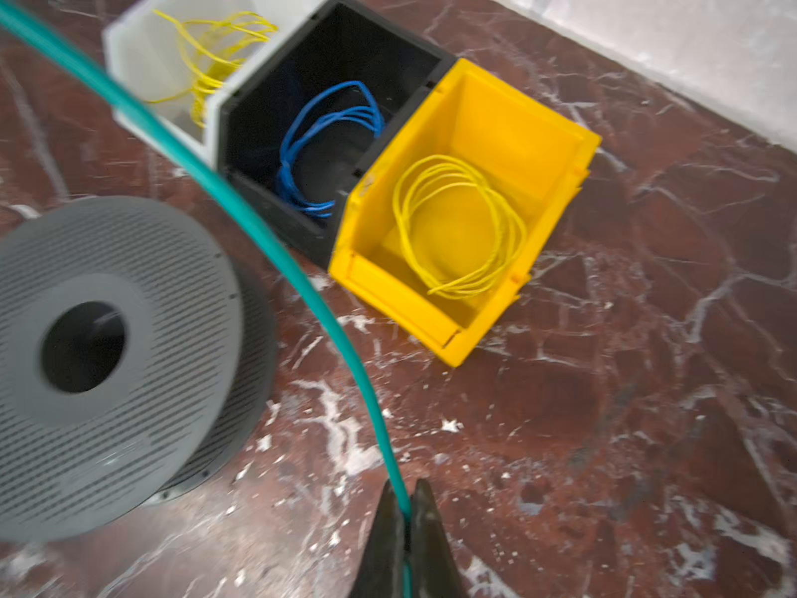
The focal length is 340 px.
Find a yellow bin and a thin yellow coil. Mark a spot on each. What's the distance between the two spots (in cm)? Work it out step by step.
Yellow bin: pixel (475, 121), depth ≈ 28.1 cm
Thin yellow coil: pixel (449, 173), depth ≈ 28.8 cm
Difference in the image plane ≈ 4.4 cm
Depth difference = 28.8 − 28.1 = 0.7 cm
Distance = √(difference in the image plane² + depth difference²) = √(4.4² + 0.7²) = 4.5 cm
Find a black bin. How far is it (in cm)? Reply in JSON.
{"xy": [346, 44], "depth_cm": 30.2}
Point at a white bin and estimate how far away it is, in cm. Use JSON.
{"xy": [140, 38], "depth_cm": 27.9}
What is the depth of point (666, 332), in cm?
28.1
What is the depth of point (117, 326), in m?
0.249
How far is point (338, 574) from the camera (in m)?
0.234
